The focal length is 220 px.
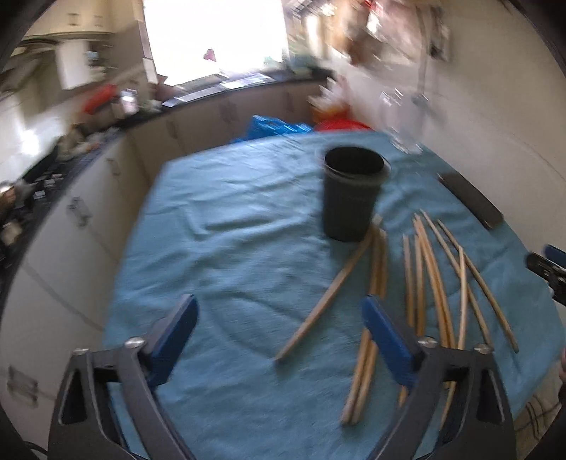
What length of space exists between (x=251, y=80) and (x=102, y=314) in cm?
169.0

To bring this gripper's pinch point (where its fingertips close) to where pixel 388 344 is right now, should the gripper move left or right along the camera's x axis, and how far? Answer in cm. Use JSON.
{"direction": "right", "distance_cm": 4.5}

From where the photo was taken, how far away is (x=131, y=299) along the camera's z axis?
23.9cm

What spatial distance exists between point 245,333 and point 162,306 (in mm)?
114

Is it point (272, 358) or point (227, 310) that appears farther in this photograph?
point (227, 310)

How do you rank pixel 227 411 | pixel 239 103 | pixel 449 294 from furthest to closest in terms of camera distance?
1. pixel 239 103
2. pixel 449 294
3. pixel 227 411

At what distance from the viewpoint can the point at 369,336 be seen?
0.19 meters

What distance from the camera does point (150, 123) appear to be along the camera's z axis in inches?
44.02

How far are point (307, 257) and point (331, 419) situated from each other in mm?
192

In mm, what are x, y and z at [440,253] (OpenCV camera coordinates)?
(226, 24, 248)

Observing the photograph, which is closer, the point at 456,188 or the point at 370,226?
the point at 370,226

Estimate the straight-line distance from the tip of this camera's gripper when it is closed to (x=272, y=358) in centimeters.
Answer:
10.3

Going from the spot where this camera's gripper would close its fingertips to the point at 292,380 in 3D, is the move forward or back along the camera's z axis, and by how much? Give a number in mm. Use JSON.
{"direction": "forward", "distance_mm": 40}

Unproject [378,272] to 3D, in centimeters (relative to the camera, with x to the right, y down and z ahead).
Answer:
(11.7, 4.4, 24.2)

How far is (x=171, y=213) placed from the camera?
362 mm

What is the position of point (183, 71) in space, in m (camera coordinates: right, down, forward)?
(-0.860, -1.450, 1.367)

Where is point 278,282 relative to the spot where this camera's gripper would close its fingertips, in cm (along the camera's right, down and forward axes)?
(-0.2, 2.0, 11.8)

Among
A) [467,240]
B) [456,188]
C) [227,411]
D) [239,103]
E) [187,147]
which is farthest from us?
[187,147]

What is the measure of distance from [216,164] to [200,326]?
381mm

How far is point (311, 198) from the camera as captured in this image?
35.0 centimetres

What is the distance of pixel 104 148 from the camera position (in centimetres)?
85.4

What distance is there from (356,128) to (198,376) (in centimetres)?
103.4

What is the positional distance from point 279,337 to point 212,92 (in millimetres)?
1434

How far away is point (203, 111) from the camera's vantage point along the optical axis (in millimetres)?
1172

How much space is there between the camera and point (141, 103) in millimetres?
1312

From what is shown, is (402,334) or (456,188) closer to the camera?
(402,334)

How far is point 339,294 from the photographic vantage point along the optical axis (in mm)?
231
